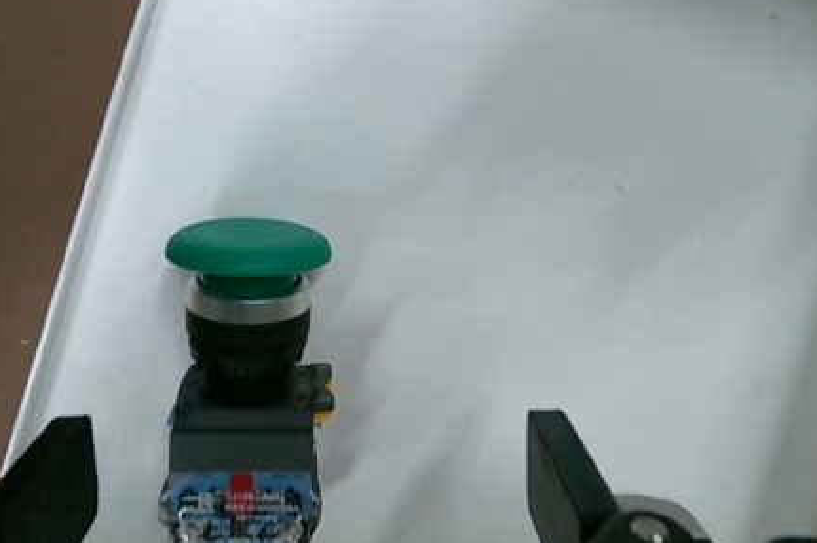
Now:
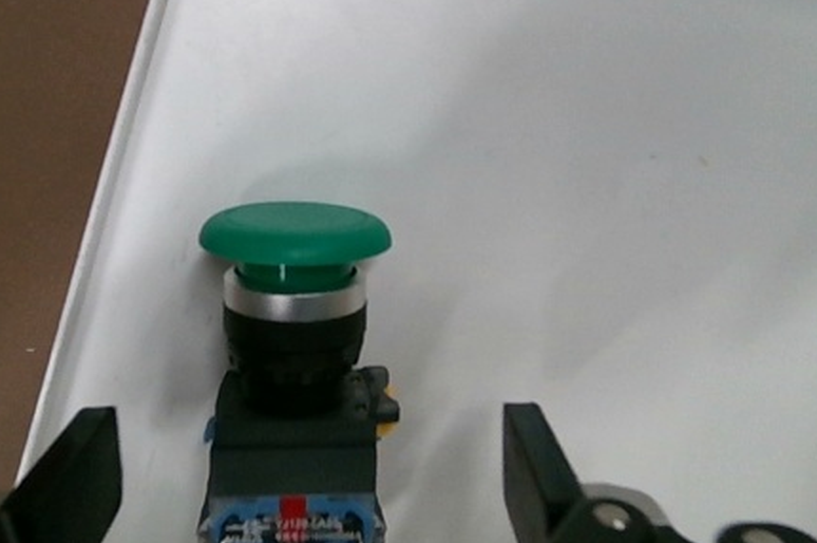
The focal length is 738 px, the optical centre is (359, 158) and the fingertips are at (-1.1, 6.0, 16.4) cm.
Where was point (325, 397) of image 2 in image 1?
[272, 389]
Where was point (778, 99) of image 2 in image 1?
[689, 135]
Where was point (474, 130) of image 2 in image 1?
[414, 157]
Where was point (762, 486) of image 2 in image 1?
[671, 480]
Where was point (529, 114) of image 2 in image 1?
[465, 146]
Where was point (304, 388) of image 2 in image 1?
[252, 380]
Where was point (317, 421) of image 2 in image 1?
[264, 410]
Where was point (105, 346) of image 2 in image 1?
[85, 342]
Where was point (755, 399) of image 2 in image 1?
[664, 401]
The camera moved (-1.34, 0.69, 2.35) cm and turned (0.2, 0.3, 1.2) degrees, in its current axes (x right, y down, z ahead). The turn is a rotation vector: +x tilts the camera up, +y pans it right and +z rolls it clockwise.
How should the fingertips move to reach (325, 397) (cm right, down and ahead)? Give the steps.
Match in image 1: (272, 389)
Lens distortion: small
Without the rotation = (272, 389) rotated by (-0.2, -0.3, -1.2) degrees = (273, 394)
Disparity in x = 273 - 325 = -52 px
Pixels from centre = 273 - 359 = -86 px
Depth = (focal length × move right - pixels from centre × move ahead) / disparity = (738 × (-1.34) - (-86) × 2.35) / (-52) = (-988.92 - (-202.1)) / (-52) = -786.82 / (-52) = 15.1 cm
Right of the camera = (x - centre x) × depth / focal length = (325 - 359) × 15.1 / 738 = -0.7 cm
Down from the camera = (y - centre y) × depth / focal length = (397 - 158) × 15.1 / 738 = 4.9 cm
Offset = (right, down, depth) - fingertips = (-0.7, 4.9, 15.1) - (-1.1, 6.0, 16.4) = (0.4, -1.1, -1.3) cm
Between the fingers? maybe
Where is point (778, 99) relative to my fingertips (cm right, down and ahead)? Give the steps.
Match in image 1: (689, 135)
Lens distortion: small
Without the rotation = (689, 135) rotated by (-0.2, -0.3, -1.2) degrees = (684, 131)
Disparity in x = 684 - 778 = -94 px
Pixels from centre = 684 - 359 = 325 px
Depth = (focal length × move right - pixels from centre × move ahead) / disparity = (738 × (-1.34) - 325 × 2.35) / (-94) = (-988.92 - 763.75) / (-94) = -1752.67 / (-94) = 18.6 cm
Right of the camera = (x - centre x) × depth / focal length = (778 - 359) × 18.6 / 738 = 10.6 cm
Down from the camera = (y - centre y) × depth / focal length = (99 - 158) × 18.6 / 738 = -1.5 cm
Offset = (right, down, depth) - fingertips = (10.6, -1.5, 18.6) - (-1.1, 6.0, 16.4) = (11.7, -7.5, 2.2) cm
Between the fingers? no
